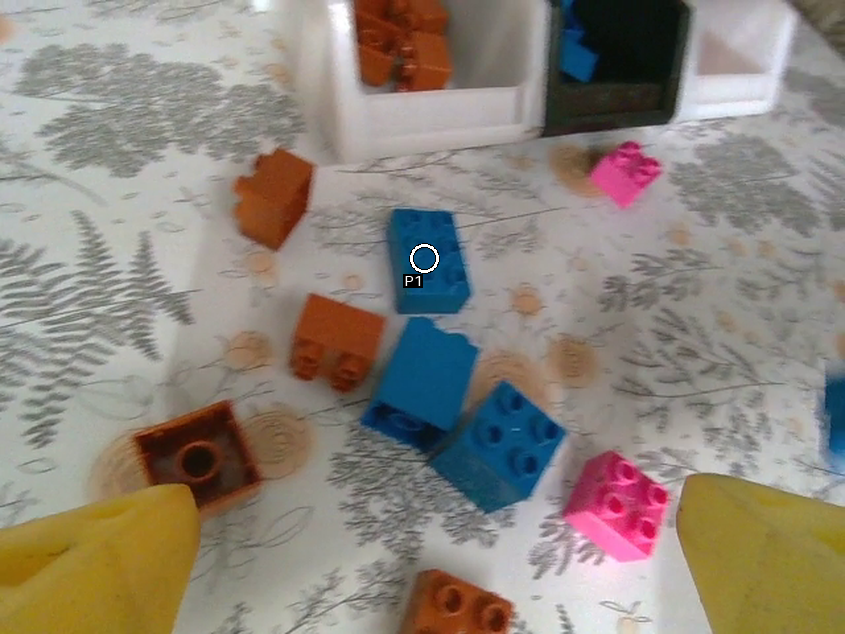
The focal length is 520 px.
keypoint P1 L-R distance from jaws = Left: 0.004 metres
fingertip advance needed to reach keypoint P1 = 0.155 metres
